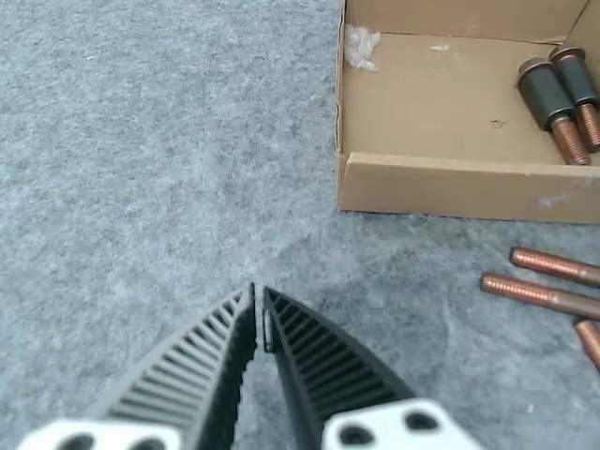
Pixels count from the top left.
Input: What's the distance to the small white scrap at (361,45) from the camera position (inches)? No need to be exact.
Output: 11 inches, roughly.
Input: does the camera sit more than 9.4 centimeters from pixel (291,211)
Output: yes
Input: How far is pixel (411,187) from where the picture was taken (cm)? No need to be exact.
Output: Its depth is about 20 centimeters.
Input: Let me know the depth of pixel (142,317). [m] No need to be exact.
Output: Roughly 0.20 meters from the viewpoint.
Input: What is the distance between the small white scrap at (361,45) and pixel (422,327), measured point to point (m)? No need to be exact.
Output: About 0.18 meters, straight-line.
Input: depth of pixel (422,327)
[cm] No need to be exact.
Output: Estimated at 19 centimeters.
